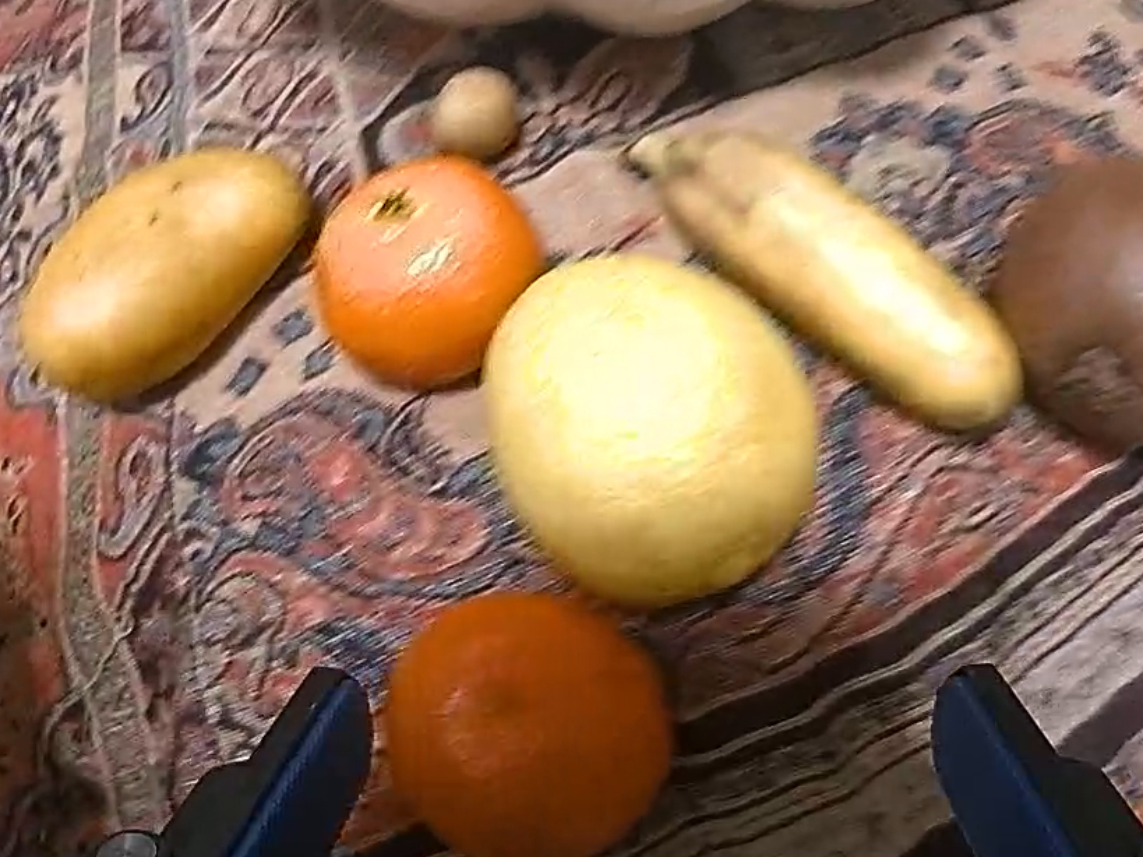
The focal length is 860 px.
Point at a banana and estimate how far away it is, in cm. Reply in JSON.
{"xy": [758, 208], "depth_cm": 16.9}
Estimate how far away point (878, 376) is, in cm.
16.5
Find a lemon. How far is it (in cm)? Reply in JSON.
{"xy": [649, 409], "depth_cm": 12.4}
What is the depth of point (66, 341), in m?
0.155
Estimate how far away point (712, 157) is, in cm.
17.8
